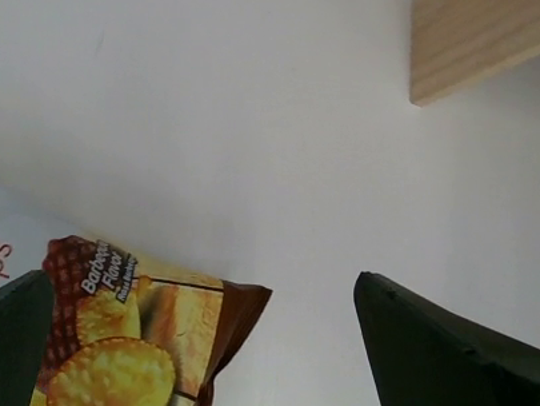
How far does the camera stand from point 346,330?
1.423ft

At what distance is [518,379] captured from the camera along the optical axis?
0.080 metres

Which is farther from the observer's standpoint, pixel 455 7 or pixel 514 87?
pixel 514 87

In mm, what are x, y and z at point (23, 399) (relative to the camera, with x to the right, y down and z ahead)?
(-61, 49, 121)

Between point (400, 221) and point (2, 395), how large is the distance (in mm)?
419

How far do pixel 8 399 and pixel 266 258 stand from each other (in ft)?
0.984

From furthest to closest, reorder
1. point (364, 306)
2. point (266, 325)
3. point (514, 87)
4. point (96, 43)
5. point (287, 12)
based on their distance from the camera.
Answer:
point (514, 87) > point (287, 12) > point (266, 325) > point (96, 43) > point (364, 306)

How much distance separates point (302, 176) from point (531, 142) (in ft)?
1.045

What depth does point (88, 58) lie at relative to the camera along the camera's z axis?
0.361m

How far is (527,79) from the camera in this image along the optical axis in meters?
0.629

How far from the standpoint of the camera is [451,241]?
517 mm

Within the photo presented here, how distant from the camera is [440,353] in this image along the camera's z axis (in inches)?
4.05

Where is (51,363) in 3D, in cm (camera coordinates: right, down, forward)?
(-10.6, 7.8, 23.8)

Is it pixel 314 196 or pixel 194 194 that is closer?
pixel 194 194

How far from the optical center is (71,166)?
1.117 feet

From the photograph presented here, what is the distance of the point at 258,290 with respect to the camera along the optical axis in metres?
0.342

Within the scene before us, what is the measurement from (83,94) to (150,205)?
90 millimetres

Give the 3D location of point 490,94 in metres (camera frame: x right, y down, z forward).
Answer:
(0.234, -0.116, 0.588)

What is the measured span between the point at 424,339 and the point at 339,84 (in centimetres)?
39.3

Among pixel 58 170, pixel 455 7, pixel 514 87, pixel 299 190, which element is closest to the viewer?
pixel 58 170

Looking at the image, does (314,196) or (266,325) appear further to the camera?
(314,196)

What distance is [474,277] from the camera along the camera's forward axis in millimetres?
524

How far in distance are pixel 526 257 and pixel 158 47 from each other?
16.99 inches
